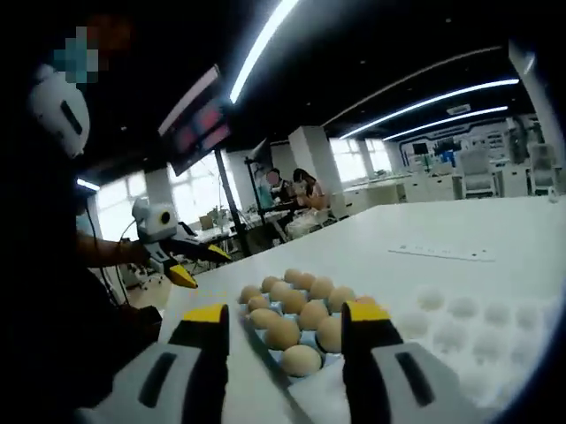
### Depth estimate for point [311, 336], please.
~0.186 m

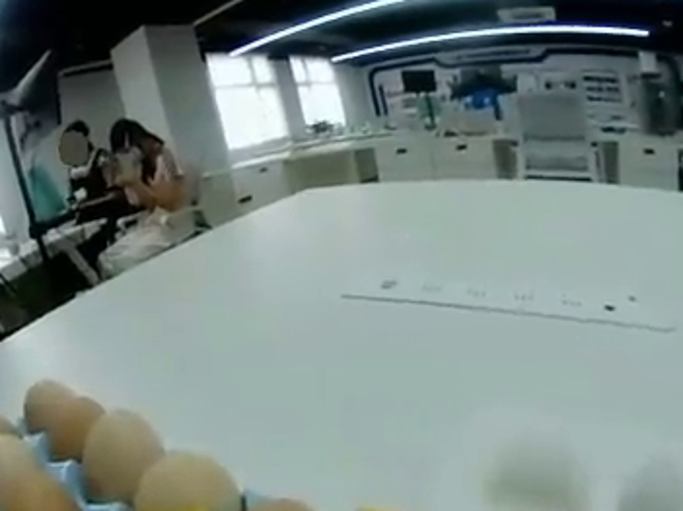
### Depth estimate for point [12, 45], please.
~2.677 m

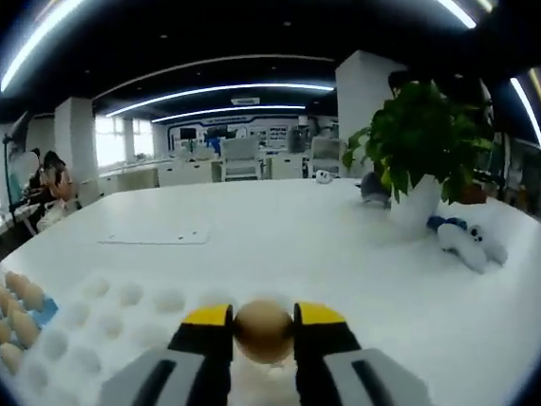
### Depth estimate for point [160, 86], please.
~3.623 m

